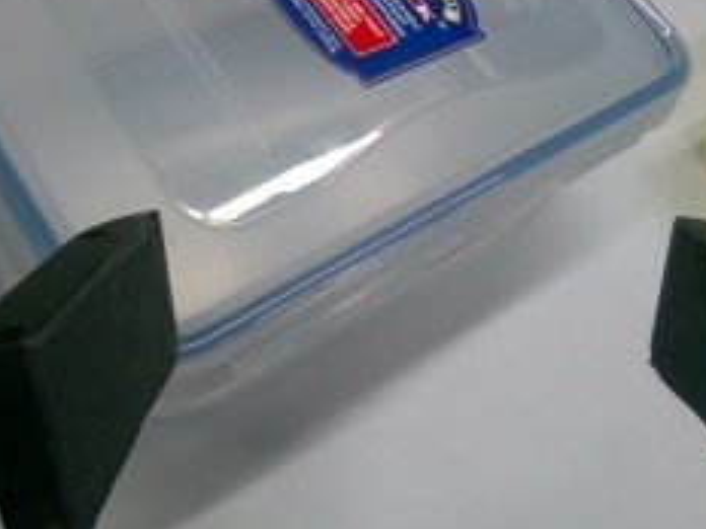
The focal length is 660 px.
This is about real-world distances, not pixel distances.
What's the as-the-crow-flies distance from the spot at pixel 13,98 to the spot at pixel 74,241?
About 58 mm.
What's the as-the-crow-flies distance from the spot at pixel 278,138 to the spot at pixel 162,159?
About 24 mm.
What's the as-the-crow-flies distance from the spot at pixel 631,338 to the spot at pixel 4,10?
About 210 mm.
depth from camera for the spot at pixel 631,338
Depth: 232 mm.
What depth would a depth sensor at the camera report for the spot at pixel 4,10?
Approximately 137 mm.
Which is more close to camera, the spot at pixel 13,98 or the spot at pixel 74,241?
The spot at pixel 74,241 is nearer.
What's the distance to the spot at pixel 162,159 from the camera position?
Approximately 132 mm.
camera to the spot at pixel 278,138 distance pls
140 mm or so.
